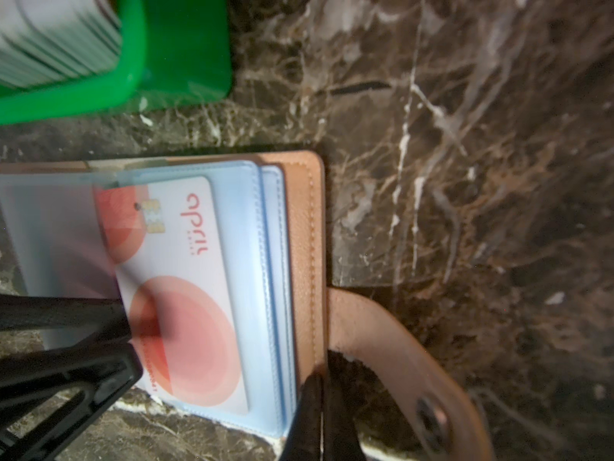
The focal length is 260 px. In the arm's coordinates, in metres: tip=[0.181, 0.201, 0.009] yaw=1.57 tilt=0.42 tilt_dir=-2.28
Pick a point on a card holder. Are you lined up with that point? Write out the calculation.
Card holder: at (306, 239)
Going straight down, the gripper lands at: (322, 379)
Gap right in the picture: about -0.003 m
Gap up in the picture: about 0.052 m
Picture right, in the arm's axes = (cos(yaw), sin(yaw)) = (cos(1.57), sin(1.57)) = (0.001, 1.000)
Picture up, in the arm's axes = (-sin(yaw), cos(yaw)) = (-1.000, 0.001)
Move = gap right * picture right + gap up * picture up = -0.003 * (0.001, 1.000) + 0.052 * (-1.000, 0.001) = (-0.052, -0.003) m
Goal = tip + move = (0.181, 0.201) + (-0.052, -0.003) = (0.129, 0.198) m
Length of the move = sqrt((-0.052)^2 + (-0.003)^2) = 0.052 m
Lined up (within 0.02 m)? 0.052 >= 0.02, so no
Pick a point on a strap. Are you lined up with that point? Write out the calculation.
Strap: at (384, 339)
Going straight down, the gripper lands at: (322, 379)
Gap right in the picture: about 0.022 m
Gap up in the picture: about 0.024 m
Picture right, in the arm's axes = (cos(yaw), sin(yaw)) = (cos(1.57), sin(1.57)) = (0.001, 1.000)
Picture up, in the arm's axes = (-sin(yaw), cos(yaw)) = (-1.000, 0.001)
Move = gap right * picture right + gap up * picture up = 0.022 * (0.001, 1.000) + 0.024 * (-1.000, 0.001) = (-0.024, 0.022) m
Goal = tip + move = (0.181, 0.201) + (-0.024, 0.022) = (0.157, 0.223) m
Length of the move = sqrt((-0.024)^2 + 0.022^2) = 0.033 m
Lined up (within 0.02 m)? 0.033 >= 0.02, so no
